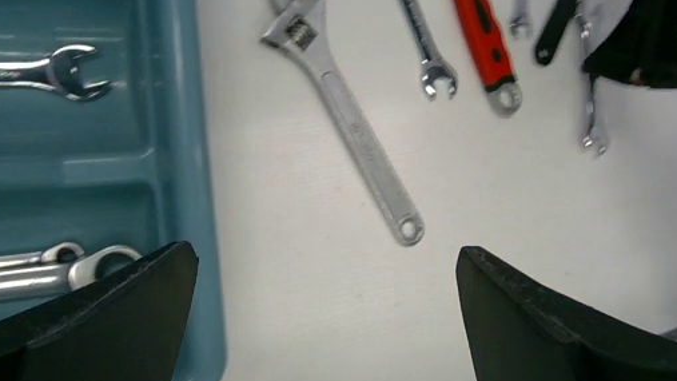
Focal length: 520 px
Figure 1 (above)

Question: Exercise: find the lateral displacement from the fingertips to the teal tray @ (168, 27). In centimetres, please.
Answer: Looks like 9.0 cm to the left.

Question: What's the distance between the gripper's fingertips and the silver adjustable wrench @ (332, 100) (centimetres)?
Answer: It measures 27.1 cm.

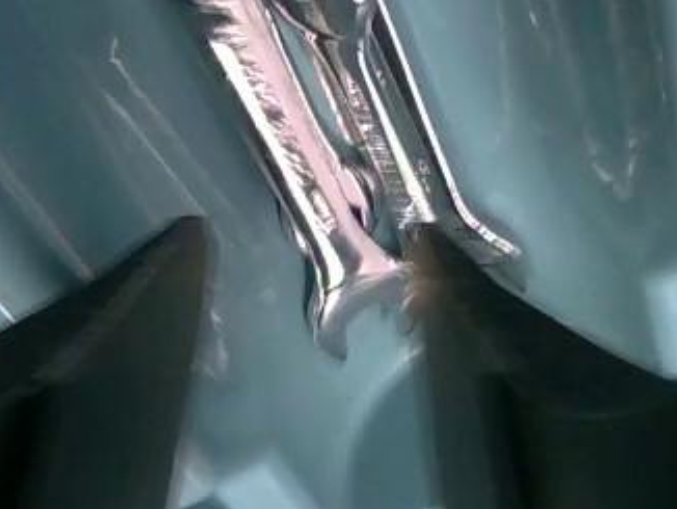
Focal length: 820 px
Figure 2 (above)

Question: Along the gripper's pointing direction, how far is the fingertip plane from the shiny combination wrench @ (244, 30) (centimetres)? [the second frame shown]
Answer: Around 5.1 cm forward.

